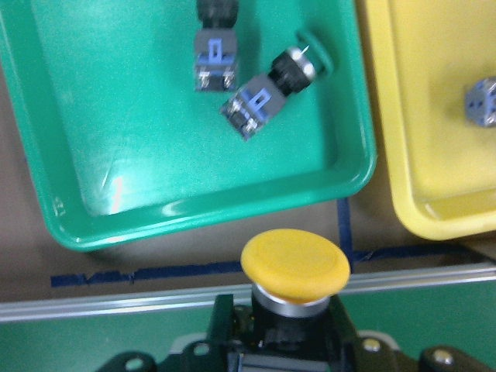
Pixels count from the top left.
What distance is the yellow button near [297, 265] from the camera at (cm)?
13.7 cm
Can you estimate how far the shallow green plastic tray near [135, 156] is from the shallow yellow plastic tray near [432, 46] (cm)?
24.4 cm
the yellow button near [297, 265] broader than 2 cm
yes
